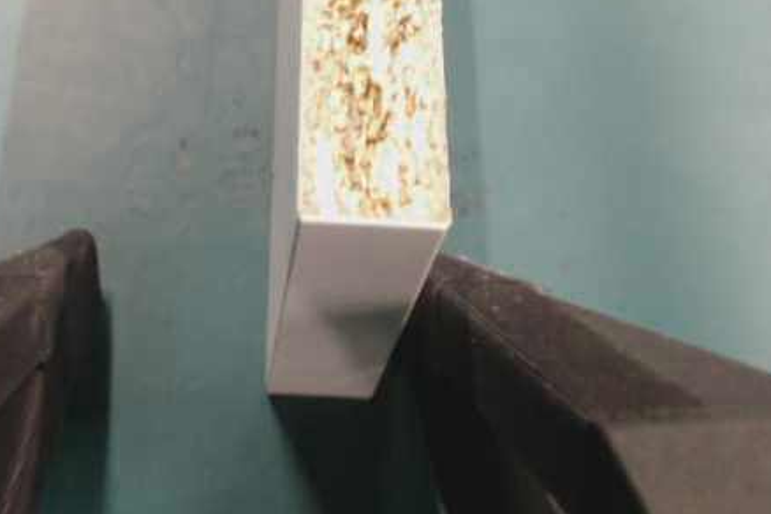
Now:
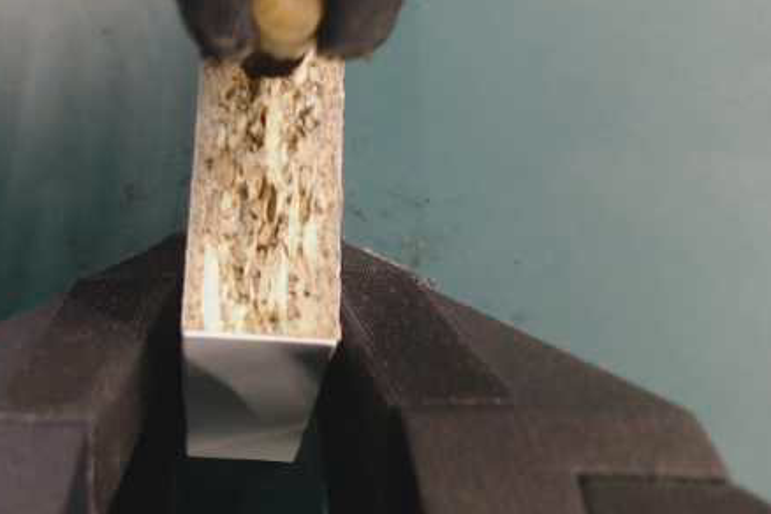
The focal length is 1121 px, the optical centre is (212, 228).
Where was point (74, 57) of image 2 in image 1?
[131, 17]
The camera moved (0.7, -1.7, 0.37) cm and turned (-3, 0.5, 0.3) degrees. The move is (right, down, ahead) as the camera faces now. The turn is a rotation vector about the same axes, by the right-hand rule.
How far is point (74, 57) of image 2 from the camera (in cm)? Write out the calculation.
Same point in image 1: (131, 17)
Lens distortion: small
Corrected for the turn = (131, 17) rotated by (3, -0.5, -0.3) degrees = (119, -44)
Parallax in y = -44 − 57 = -101 px
Pixels from centre = -44 − 228 = -272 px
Depth = (focal length × move down − pixels from centre × move ahead) ÷ parallax = (1121 × (-1.7) − (-272) × 0.37) ÷ (-101) = (-1905.7 − (-100.64)) ÷ (-101) = -1805.06 ÷ (-101) = 17.9 cm
